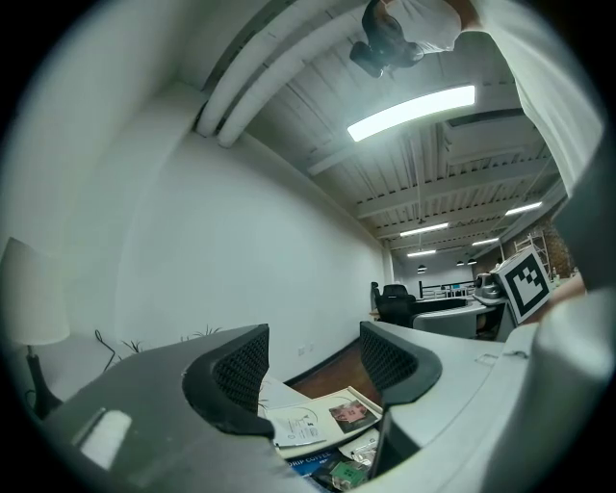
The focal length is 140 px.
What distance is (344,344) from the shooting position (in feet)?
6.588

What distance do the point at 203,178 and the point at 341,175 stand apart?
1901 millimetres

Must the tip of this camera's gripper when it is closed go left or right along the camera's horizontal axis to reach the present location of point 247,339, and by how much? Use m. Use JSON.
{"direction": "left", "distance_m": 0.041}

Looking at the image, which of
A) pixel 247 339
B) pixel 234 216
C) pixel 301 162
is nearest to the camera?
pixel 247 339

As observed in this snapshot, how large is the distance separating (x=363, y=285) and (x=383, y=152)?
94.26 inches

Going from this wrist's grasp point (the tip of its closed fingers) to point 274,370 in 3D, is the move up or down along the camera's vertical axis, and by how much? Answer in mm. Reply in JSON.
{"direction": "down", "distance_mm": 1093}

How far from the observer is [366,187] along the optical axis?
2.381 m

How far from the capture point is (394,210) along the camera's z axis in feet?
9.969

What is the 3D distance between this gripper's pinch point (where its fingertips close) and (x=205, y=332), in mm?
1126

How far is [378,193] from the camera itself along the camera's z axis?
250.0 centimetres

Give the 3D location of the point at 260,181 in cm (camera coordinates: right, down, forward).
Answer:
(-50.1, -66.4, 135.6)

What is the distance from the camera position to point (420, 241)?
366.7 centimetres

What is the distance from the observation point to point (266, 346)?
82mm

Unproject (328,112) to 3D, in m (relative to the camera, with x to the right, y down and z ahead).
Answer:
(0.203, -1.458, 1.227)

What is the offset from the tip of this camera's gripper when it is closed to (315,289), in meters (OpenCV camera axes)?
(0.057, 0.458, 1.598)

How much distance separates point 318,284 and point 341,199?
5.020ft

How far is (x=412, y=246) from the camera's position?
12.876ft

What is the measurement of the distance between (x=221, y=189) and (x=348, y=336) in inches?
103.46

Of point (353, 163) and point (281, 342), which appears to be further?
point (353, 163)

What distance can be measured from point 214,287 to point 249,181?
0.989 m

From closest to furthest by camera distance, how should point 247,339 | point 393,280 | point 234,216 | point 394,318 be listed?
point 247,339 → point 234,216 → point 394,318 → point 393,280

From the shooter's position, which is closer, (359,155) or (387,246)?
(359,155)

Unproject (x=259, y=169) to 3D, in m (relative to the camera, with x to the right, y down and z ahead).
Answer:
(-0.523, -0.801, 1.360)

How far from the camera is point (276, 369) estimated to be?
111.0cm

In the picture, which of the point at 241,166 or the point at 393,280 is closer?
the point at 241,166

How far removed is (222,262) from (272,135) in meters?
1.476

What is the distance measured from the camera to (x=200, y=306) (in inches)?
31.91
